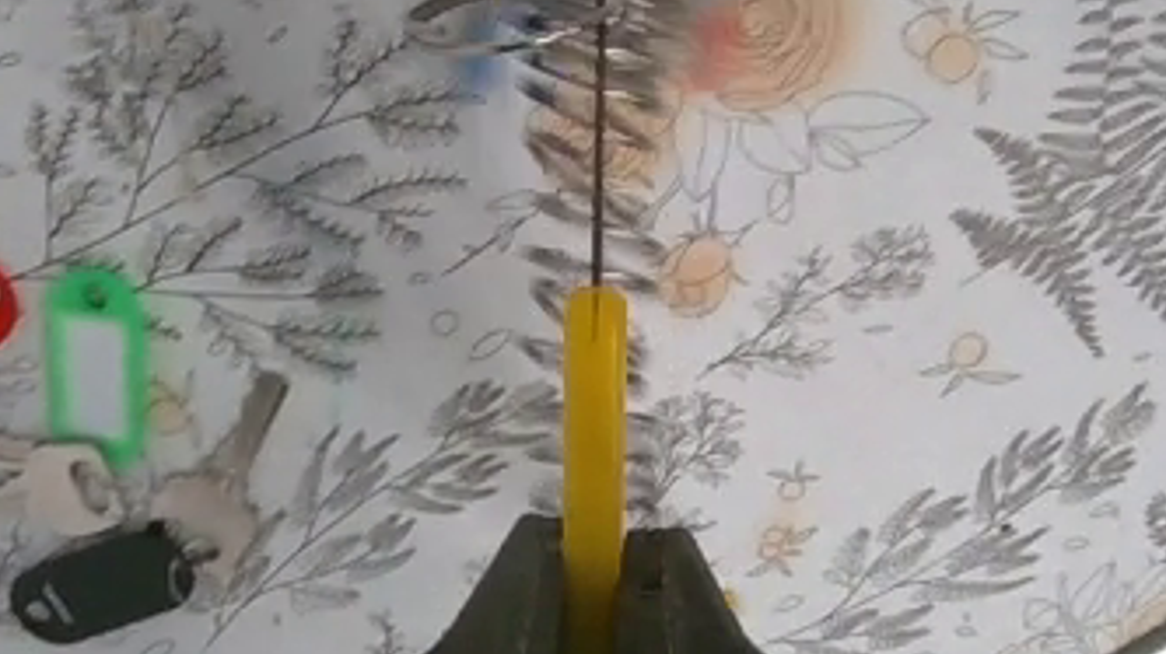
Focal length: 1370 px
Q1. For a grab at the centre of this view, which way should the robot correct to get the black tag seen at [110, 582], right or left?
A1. left

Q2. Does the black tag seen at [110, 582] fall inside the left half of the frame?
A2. yes

